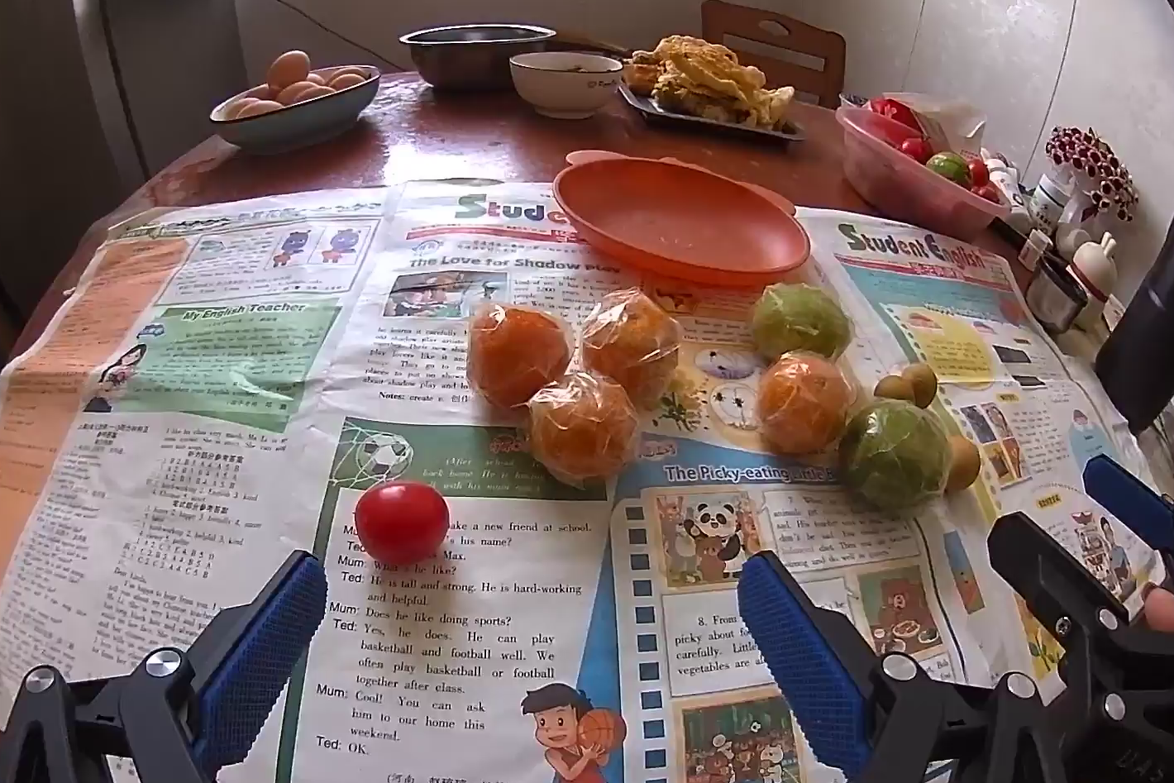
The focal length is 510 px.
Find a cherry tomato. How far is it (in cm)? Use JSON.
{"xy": [403, 521], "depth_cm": 14.9}
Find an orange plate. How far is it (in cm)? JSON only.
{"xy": [675, 218], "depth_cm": 30.7}
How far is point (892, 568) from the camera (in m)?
0.160
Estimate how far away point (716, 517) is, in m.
0.177
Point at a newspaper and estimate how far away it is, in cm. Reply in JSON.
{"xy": [238, 368], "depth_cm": 21.7}
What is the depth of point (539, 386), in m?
0.185
